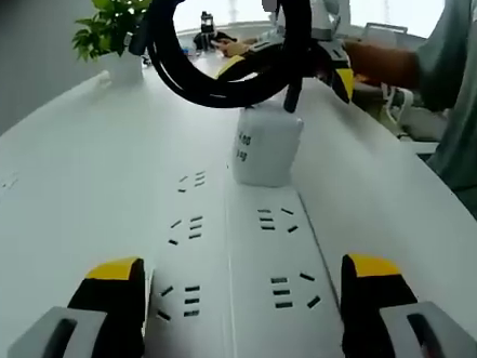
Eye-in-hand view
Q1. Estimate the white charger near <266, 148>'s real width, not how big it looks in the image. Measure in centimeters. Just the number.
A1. 3.9

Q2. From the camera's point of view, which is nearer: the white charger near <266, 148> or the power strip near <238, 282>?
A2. power strip

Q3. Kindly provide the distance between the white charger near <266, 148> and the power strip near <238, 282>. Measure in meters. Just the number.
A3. 0.079

